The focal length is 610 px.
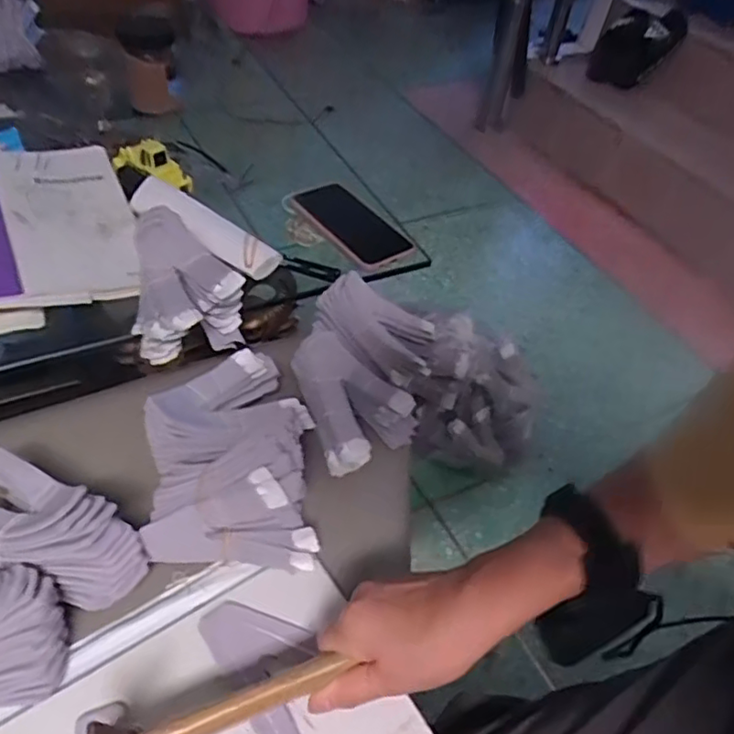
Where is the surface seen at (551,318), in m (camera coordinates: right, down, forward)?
(0.440, -0.117, 1.465)

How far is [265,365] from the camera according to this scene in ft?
1.864

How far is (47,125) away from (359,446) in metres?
1.014

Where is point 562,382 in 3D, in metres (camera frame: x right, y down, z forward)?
(0.420, 0.032, 1.319)

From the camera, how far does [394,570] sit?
1.679ft

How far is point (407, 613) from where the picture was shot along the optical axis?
0.362 meters

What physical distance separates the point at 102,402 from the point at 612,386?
1.083m

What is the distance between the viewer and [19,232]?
635 mm

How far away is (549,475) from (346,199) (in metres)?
0.587

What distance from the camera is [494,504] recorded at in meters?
0.999

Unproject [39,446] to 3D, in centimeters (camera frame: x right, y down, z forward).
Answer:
(-29.9, 7.2, 56.1)

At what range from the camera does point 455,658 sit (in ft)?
1.166

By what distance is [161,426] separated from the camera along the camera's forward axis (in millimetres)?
483

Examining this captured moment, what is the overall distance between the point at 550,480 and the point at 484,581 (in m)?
0.729

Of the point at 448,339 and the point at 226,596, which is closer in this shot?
the point at 226,596

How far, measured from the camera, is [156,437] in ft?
1.607

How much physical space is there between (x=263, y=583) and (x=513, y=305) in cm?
114.0

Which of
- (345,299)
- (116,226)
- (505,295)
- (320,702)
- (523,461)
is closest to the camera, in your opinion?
(320,702)

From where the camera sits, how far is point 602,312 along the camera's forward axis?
154.9cm

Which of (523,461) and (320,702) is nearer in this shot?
(320,702)

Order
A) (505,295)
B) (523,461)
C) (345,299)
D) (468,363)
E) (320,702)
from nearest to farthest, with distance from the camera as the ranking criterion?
(320,702) → (345,299) → (468,363) → (523,461) → (505,295)

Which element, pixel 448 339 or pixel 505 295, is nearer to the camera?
pixel 448 339

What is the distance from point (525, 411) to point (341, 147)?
1.916 m
